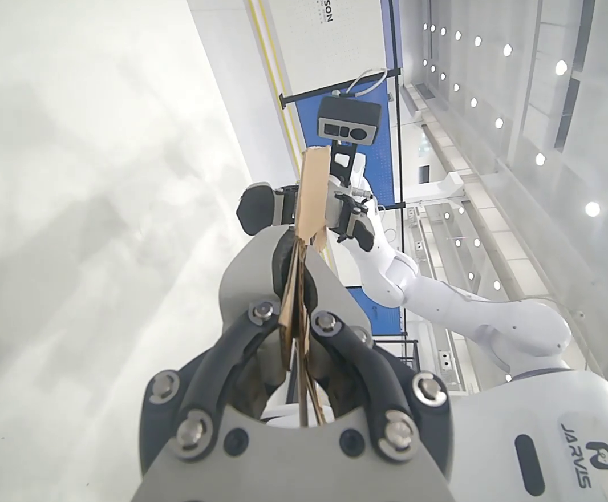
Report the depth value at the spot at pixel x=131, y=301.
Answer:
Approx. 302 mm.
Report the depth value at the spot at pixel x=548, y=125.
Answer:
Approx. 3835 mm.
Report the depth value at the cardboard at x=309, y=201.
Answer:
Approx. 150 mm.
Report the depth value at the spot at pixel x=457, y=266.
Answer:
Approx. 5781 mm.
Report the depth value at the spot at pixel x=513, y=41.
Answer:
Approx. 4084 mm.
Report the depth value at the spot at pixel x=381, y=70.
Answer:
Approx. 2539 mm.
